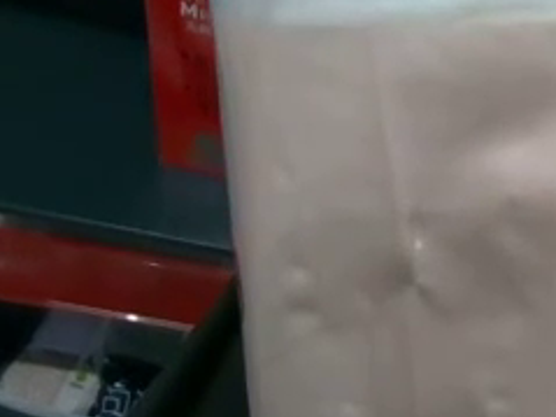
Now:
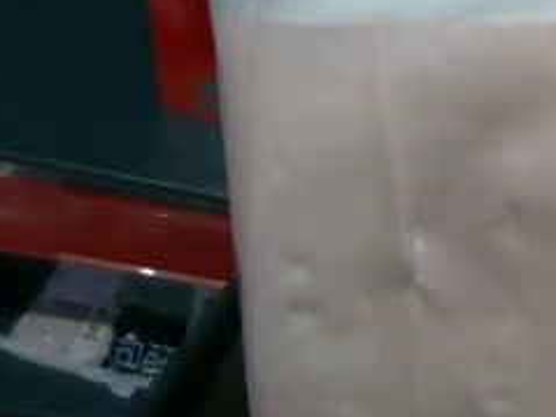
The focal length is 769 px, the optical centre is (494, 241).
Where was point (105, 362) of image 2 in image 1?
[92, 411]
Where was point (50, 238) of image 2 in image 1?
[37, 286]
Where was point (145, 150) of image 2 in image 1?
[141, 203]
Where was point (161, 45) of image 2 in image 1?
[159, 104]
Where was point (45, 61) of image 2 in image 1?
[47, 119]
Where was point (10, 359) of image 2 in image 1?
out of view
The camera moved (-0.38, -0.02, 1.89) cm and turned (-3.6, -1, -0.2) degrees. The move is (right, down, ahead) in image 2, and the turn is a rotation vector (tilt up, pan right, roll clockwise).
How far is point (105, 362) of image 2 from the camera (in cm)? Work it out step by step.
Same point in image 1: (92, 411)
Lens distortion: small
Corrected for the turn = (92, 411) rotated by (3.6, 1, 0.2) degrees = (113, 358)
Disparity in x = 113 − 105 = 8 px, too small to triangulate
Estimated depth ≈ 67.6 cm
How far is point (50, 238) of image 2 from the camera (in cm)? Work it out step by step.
Same point in image 1: (37, 286)
Lens distortion: small
Corrected for the turn = (37, 286) rotated by (3.6, 1, 0.2) degrees = (56, 236)
Disparity in x = 56 − 50 = 6 px, too small to triangulate
Estimated depth ≈ 36.5 cm
